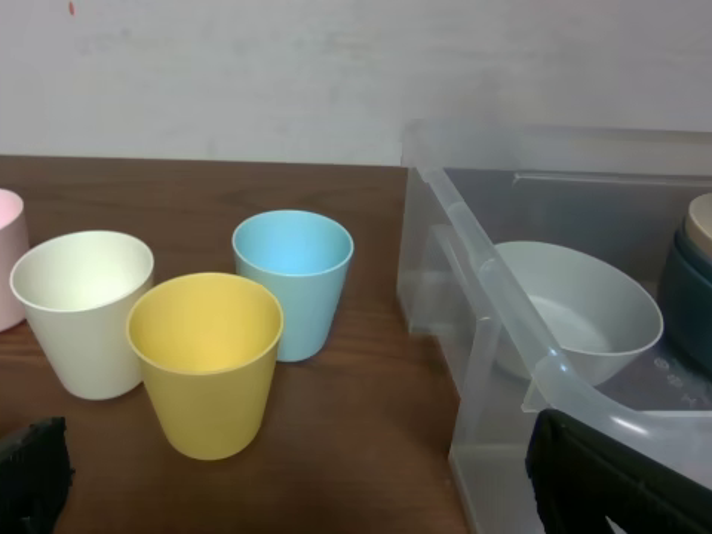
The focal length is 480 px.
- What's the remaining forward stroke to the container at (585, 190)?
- That'd be 28.7 centimeters.
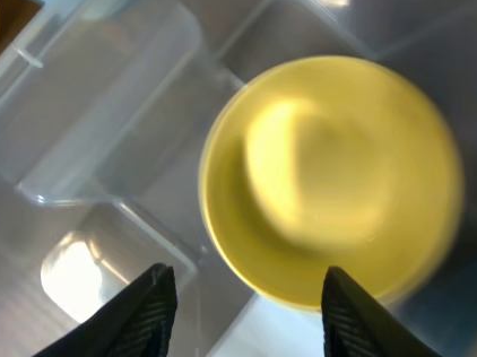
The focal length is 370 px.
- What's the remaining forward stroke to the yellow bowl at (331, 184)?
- That'd be 12.2 centimeters.
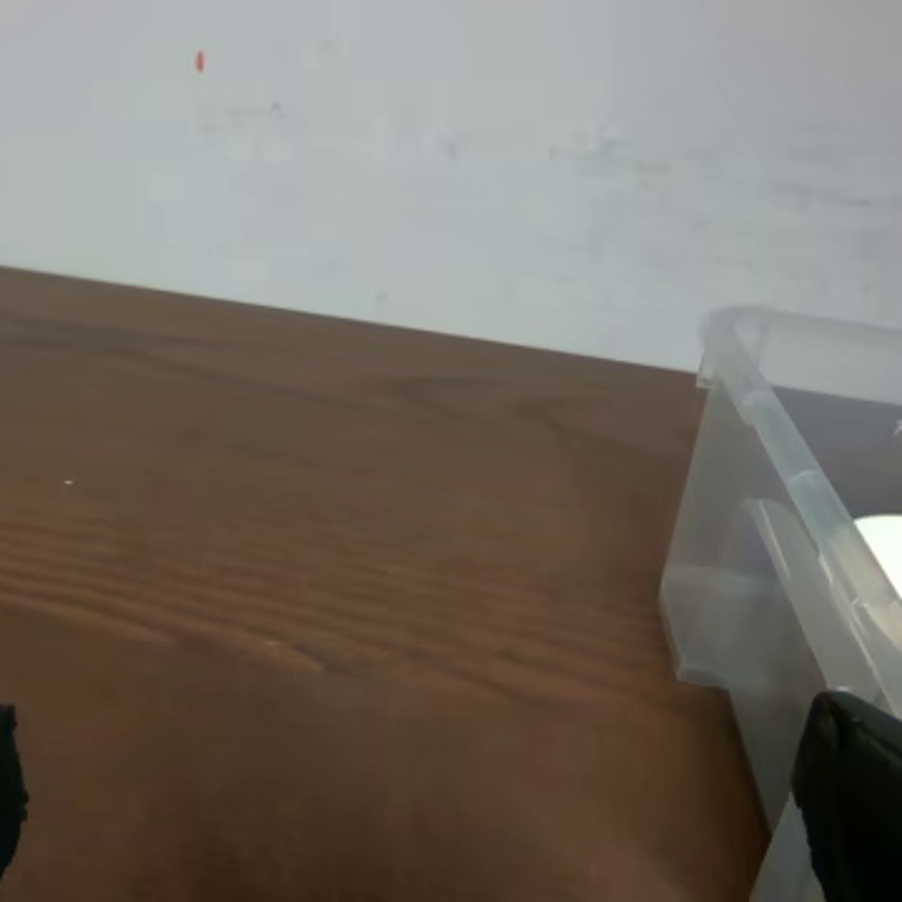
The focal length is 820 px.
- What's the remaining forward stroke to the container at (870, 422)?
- That'd be 26.0 centimeters.
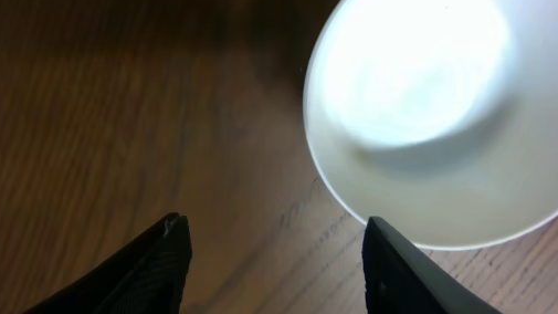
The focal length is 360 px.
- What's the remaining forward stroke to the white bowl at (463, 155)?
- That'd be 7.8 centimeters.
